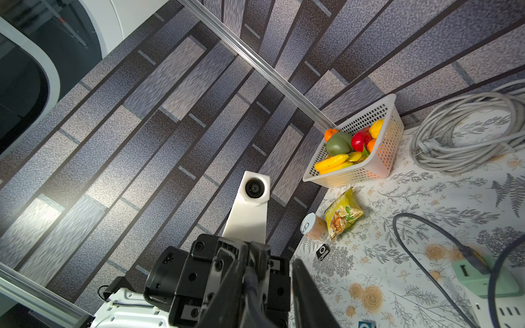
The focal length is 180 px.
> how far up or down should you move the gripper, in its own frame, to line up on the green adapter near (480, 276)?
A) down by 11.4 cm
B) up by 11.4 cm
A) down by 11.4 cm
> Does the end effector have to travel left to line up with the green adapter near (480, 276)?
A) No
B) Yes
A) No
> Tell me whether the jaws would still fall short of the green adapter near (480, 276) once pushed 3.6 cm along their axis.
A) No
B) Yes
B) Yes
